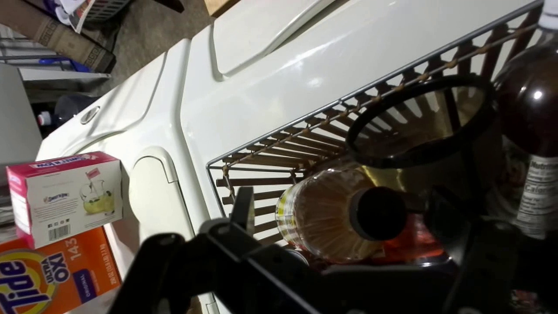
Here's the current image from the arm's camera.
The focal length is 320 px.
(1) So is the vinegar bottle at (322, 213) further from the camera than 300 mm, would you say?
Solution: No.
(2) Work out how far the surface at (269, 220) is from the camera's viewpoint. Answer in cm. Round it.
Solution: 36 cm.
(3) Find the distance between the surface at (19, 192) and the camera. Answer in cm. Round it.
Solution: 49 cm.
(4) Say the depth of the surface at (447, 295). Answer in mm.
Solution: 77 mm.
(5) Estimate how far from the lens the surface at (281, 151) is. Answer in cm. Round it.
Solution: 33 cm.
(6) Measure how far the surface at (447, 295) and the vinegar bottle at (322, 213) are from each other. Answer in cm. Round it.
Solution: 14 cm.
